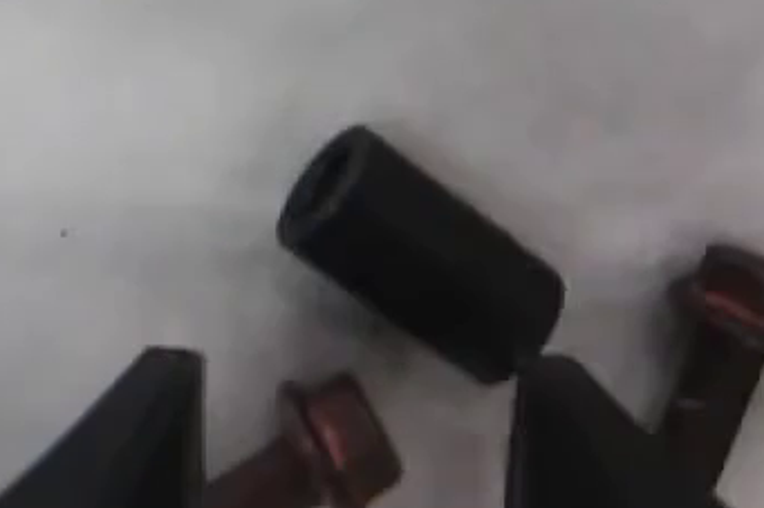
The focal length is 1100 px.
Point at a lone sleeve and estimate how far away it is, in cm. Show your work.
Pixel: (417, 256)
Endpoints: (381, 314), (466, 201)
Size in the image = √((466 − 381)² + (314 − 201)²) = 141 px
True size ≈ 1.8 cm
Depth = focal length × true size ÷ size in the image = 1100 × 1.8 ÷ 141 = 14.0 cm
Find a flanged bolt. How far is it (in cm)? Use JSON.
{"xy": [337, 453], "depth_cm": 13.7}
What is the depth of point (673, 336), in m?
0.164
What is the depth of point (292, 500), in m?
0.142
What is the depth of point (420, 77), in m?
0.151
